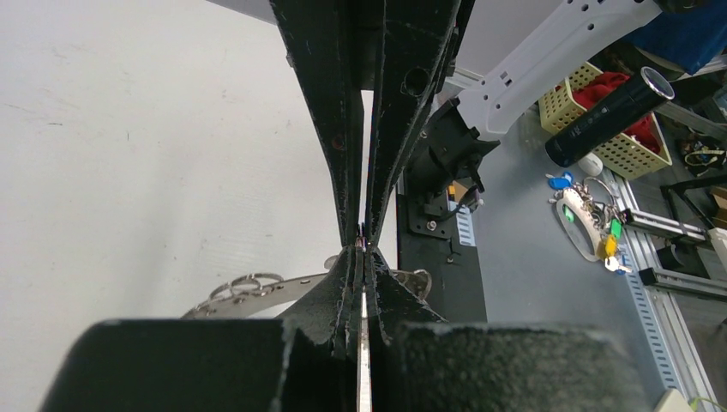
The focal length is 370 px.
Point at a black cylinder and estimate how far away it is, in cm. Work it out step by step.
Pixel: (609, 116)
Endpoints: (597, 102), (618, 134)
Span in pixels = sqrt((618 - 597)**2 + (134 - 102)**2) = 38 px
True span ~ 6.8 cm
Distance from the camera = focal length * true span / span in pixels = 370 * 6.8 / 38 = 66.2 cm
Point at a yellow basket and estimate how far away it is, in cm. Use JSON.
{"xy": [630, 146], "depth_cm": 76.2}
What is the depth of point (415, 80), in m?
0.12
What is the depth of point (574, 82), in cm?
81.9
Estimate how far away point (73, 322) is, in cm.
32.8
